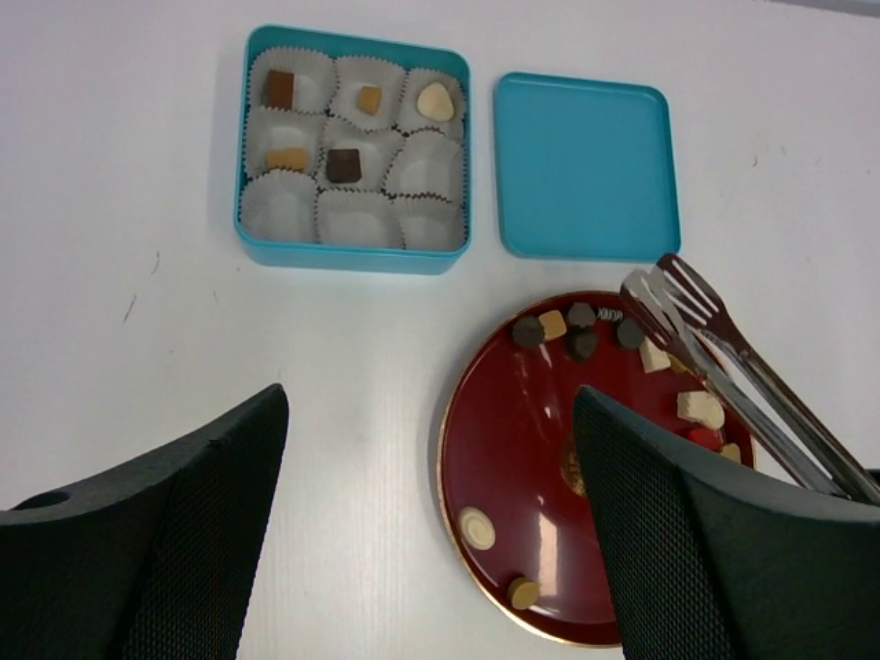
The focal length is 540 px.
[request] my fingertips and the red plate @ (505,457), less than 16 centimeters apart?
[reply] No.
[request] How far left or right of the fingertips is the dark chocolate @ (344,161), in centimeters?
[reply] Left by 7.7 centimeters.
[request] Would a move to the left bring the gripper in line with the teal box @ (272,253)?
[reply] Yes.
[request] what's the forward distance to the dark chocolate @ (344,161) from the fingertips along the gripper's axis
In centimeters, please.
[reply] 32.7 centimeters.
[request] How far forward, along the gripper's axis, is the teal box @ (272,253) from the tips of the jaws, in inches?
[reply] 9.2 inches.
